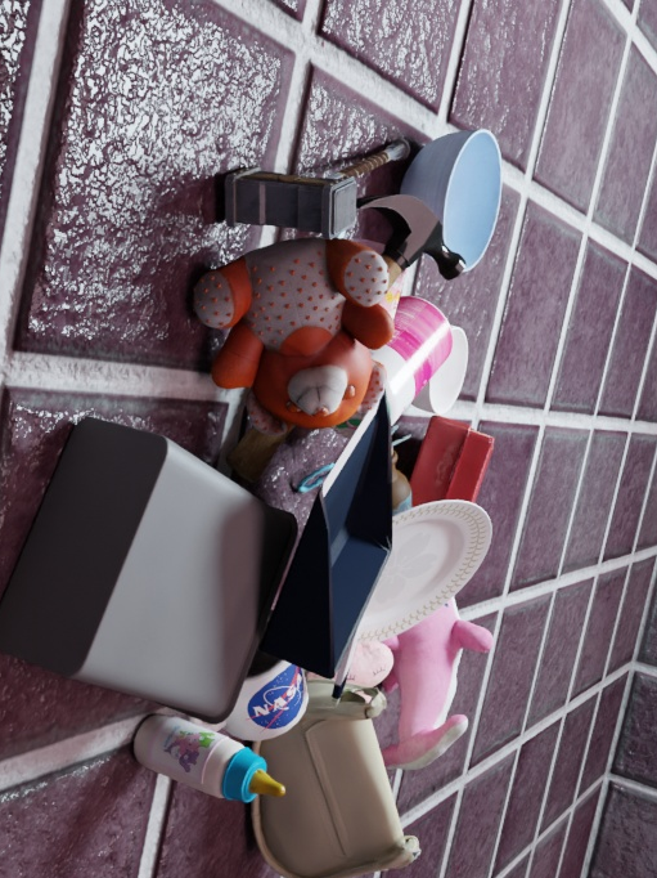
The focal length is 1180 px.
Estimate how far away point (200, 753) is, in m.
1.004
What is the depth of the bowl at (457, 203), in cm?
126.8
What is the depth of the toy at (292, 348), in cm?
100.1
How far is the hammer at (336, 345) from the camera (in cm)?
109.6
